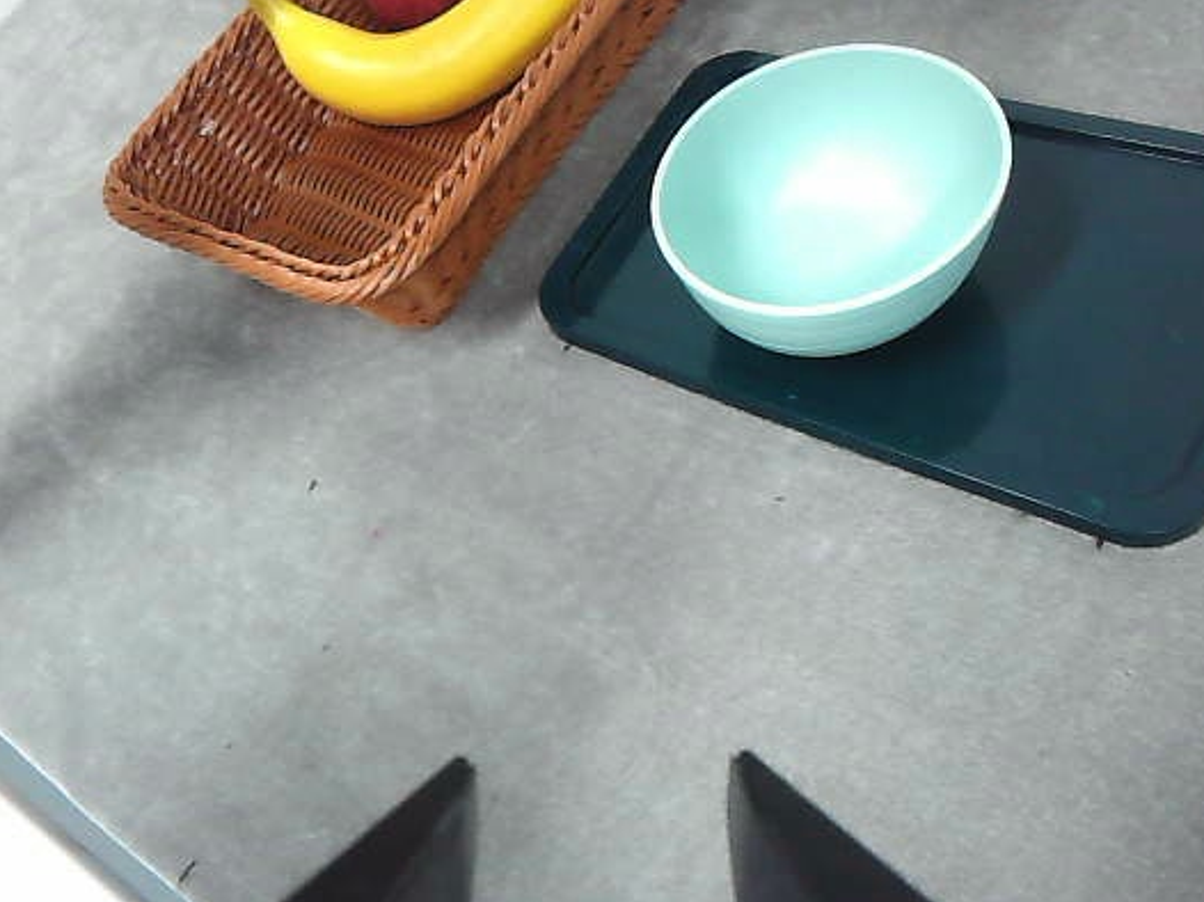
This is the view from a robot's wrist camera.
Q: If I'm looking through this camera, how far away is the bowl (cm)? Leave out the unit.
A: 40.3
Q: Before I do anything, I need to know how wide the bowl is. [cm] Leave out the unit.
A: 12.2
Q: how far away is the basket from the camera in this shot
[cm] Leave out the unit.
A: 50.2
